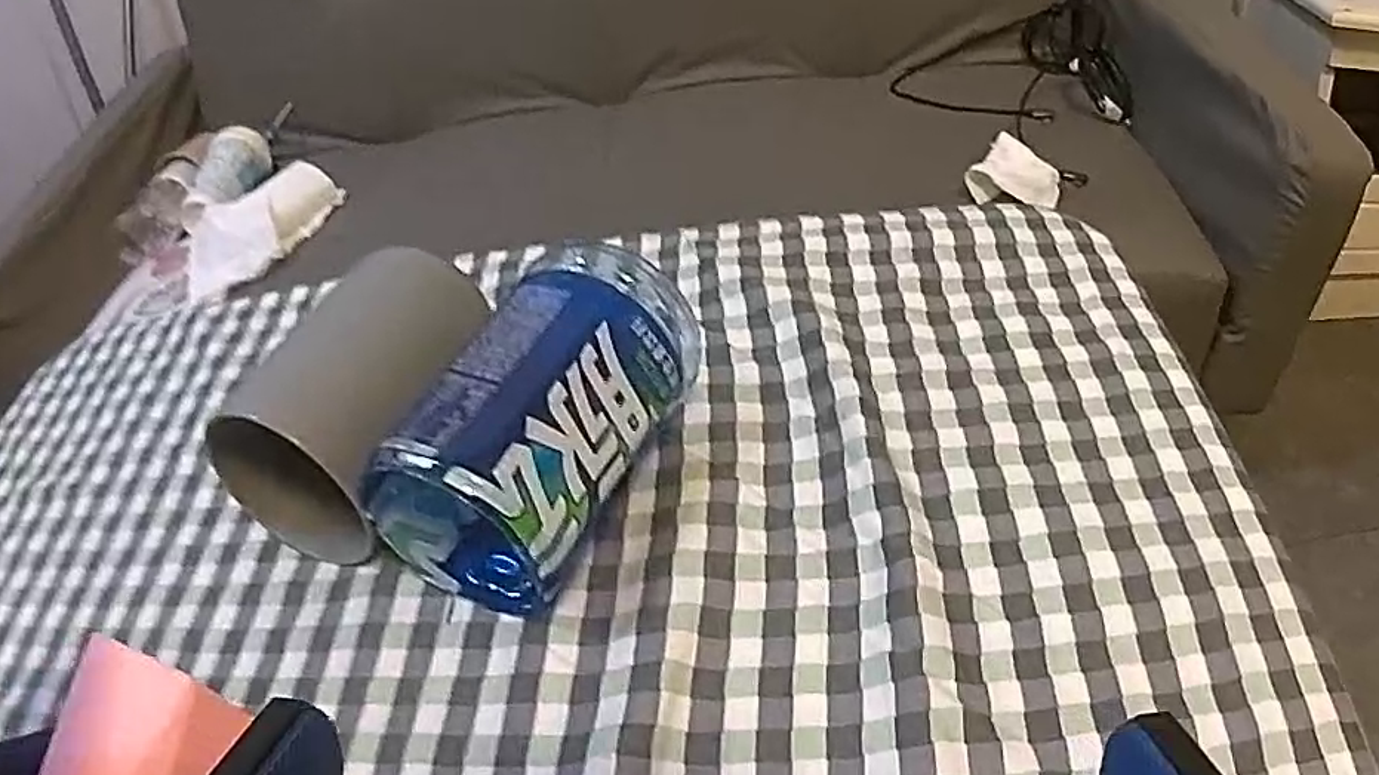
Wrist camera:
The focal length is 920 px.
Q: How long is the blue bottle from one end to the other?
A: About 12.3 cm
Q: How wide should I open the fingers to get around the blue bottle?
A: About 6.0 cm
